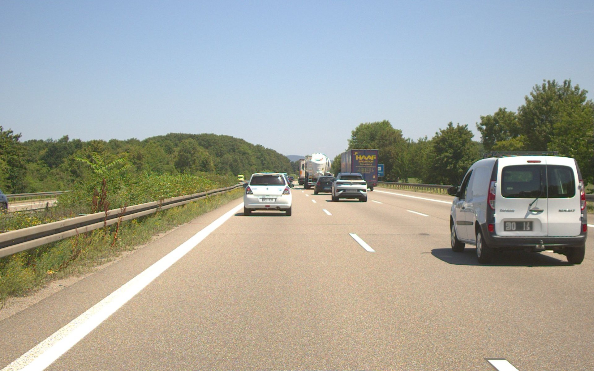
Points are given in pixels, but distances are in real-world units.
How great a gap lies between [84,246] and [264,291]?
486cm

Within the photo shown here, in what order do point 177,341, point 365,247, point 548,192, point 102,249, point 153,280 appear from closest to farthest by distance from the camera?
point 177,341, point 153,280, point 548,192, point 102,249, point 365,247

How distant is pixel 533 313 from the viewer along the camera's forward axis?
11667 millimetres

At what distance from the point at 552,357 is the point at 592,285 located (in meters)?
6.18

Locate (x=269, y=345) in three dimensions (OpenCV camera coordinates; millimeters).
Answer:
(-230, 1454, 9454)

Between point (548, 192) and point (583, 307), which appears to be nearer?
point (583, 307)

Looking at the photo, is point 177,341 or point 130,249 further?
point 130,249

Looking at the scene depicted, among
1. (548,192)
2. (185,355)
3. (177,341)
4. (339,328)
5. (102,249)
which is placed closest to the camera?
(185,355)

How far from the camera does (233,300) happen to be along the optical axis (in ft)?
41.7

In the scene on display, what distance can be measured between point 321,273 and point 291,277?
0.72 metres

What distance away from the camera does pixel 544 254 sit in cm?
1628

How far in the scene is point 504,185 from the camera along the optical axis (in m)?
16.6

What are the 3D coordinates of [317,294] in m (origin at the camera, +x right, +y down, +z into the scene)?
(0.28, 1.41, 13.28)

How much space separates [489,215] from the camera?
17.4 m

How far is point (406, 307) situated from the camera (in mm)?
12068

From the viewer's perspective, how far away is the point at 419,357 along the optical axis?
8.83m

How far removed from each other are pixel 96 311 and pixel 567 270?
8.43 metres

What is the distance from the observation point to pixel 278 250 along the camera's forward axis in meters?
21.0

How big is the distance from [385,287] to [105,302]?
3.90 m

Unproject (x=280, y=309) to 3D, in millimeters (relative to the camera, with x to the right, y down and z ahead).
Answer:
(-162, 1427, 11873)

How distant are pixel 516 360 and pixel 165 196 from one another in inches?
881

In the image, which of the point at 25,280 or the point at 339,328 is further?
the point at 25,280

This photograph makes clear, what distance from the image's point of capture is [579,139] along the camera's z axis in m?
64.2
